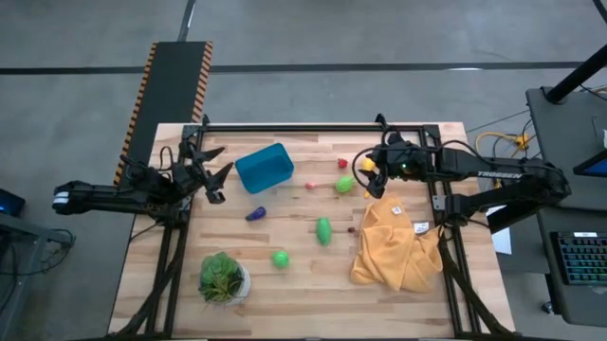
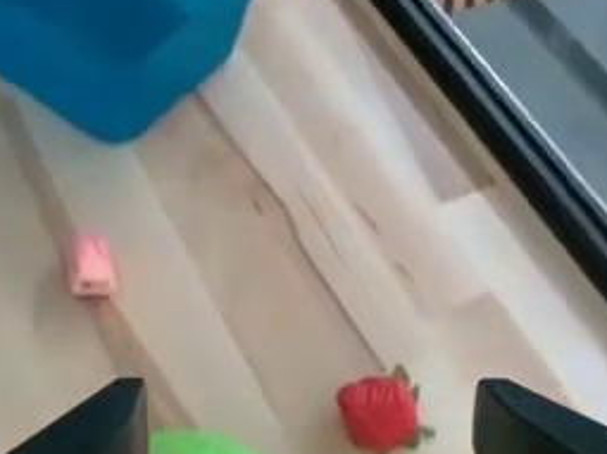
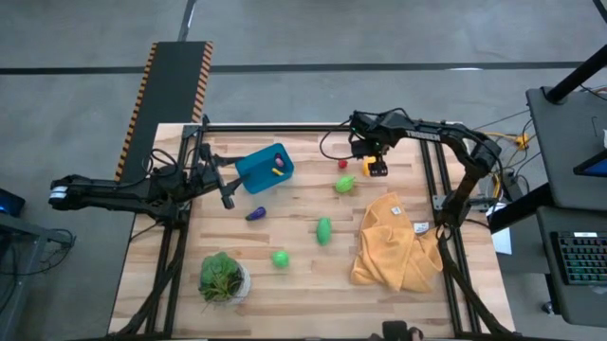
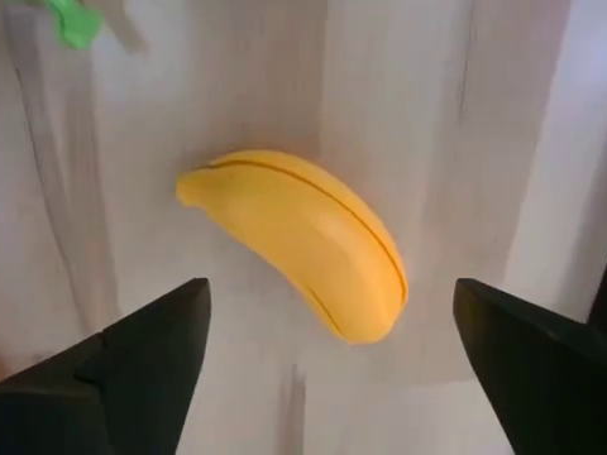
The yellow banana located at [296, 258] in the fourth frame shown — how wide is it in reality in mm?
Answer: 38 mm
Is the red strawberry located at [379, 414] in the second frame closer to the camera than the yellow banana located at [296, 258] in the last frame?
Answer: no
